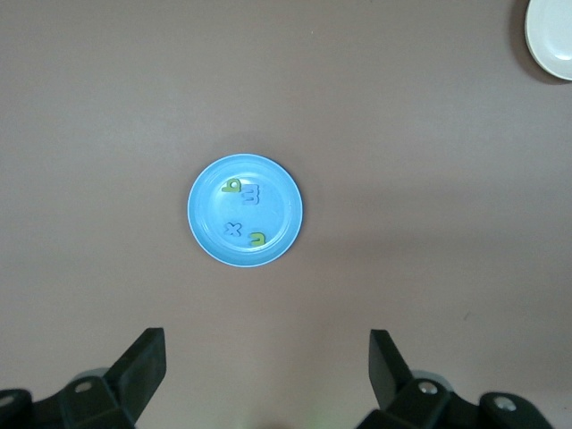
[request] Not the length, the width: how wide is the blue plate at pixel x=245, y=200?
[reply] Maybe 19.9 centimetres.
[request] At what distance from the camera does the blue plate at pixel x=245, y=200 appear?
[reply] Depth: 61.9 centimetres.
